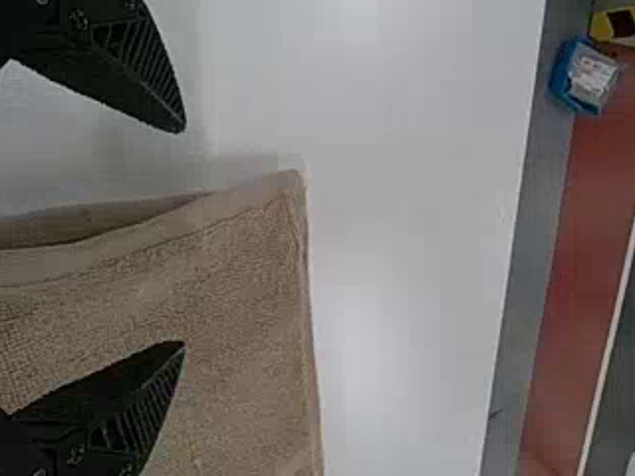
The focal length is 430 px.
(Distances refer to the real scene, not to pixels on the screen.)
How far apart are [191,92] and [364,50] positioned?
0.11 m

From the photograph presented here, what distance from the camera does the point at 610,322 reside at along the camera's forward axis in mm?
2551

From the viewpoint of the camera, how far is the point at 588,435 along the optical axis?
2821 mm

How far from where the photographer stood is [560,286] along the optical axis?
2.10m

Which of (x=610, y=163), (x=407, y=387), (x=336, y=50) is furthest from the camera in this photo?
(x=610, y=163)

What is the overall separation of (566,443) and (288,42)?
3.29m

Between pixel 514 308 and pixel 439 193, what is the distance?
180.7 centimetres

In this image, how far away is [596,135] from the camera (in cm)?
192.3

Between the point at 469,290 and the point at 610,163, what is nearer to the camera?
the point at 469,290

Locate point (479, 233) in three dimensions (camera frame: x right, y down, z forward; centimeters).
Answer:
(13.8, -0.4, 35.5)

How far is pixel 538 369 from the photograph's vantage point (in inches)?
86.78

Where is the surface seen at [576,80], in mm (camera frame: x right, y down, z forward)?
(998, -609, 1564)

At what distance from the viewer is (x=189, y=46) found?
0.721 ft

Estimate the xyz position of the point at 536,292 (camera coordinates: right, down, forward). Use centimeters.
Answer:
(105.3, 26.3, 197.6)

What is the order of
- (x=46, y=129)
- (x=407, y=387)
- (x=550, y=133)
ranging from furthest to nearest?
(x=550, y=133)
(x=407, y=387)
(x=46, y=129)

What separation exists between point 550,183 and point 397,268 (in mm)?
1784

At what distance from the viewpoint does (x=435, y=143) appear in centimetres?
30.9

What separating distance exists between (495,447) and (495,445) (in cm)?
1.3

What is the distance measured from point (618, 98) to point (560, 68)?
638mm

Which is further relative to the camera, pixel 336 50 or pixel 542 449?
pixel 542 449

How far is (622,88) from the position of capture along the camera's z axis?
194.7 cm

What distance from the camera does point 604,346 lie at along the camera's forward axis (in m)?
2.59

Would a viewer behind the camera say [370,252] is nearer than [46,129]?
No
